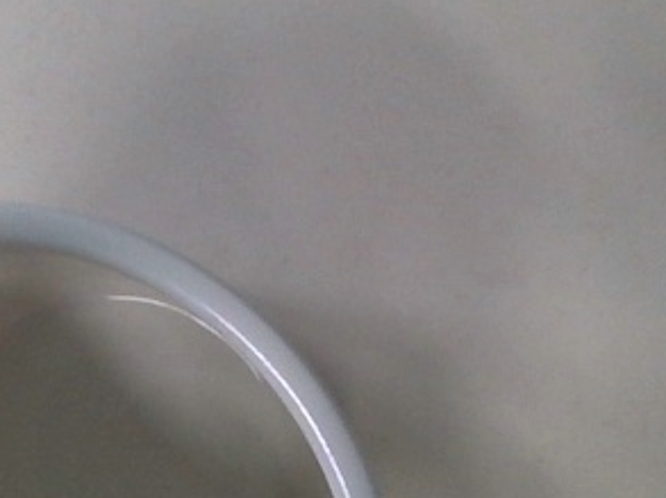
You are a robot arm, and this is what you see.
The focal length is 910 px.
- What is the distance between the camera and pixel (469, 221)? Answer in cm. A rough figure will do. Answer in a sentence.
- The camera sees pixel (469, 221) at a depth of 19 cm.
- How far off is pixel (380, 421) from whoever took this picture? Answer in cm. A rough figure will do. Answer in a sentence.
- Measured from the camera, pixel (380, 421) is 18 cm away.
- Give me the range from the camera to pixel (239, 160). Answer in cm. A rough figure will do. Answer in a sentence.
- Pixel (239, 160) appears at a camera distance of 19 cm.
